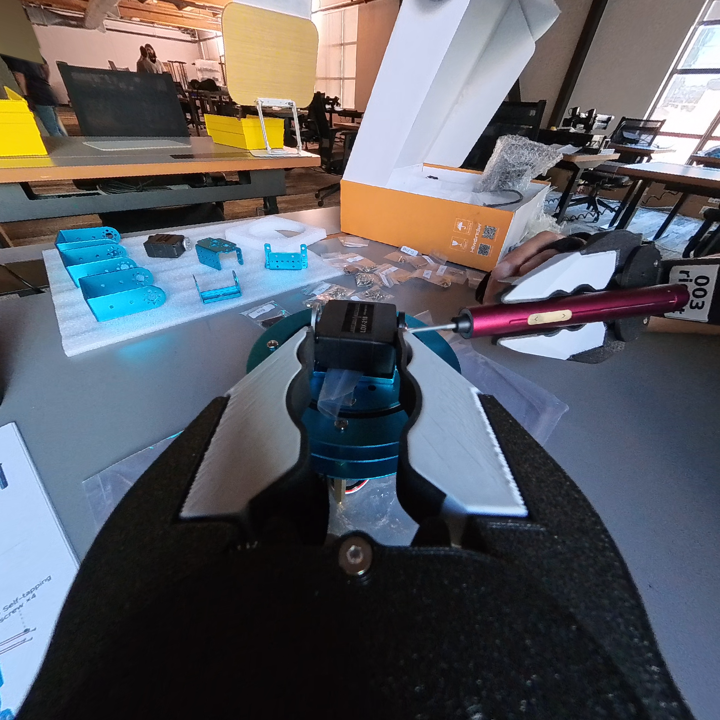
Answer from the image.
What's the z-distance of the spot at pixel 555,11 from the camera (centimetres)? Answer in a sentence. Looking through the camera, the spot at pixel 555,11 is about 48.1 cm away.
I'm trying to figure out how much farther back the spot at pixel 177,108 is than the spot at pixel 284,40. Any idea (centimetres)? Answer in a sentence. The distance from the camera to the spot at pixel 177,108 exceeds that to the spot at pixel 284,40 by 53.0 cm.
What distance is the spot at pixel 654,338 from the camera at (centimetres)? Answer in a sentence. The image puts the spot at pixel 654,338 at a depth of 34.5 cm.
What's the camera's distance to the spot at pixel 414,53 (centimetres)? Answer in a sentence. Relative to the camera, the spot at pixel 414,53 sits at a depth of 36.9 cm.
is the spot at pixel 78,28 more distant from the lens than the spot at pixel 33,668
Yes or no? Yes.
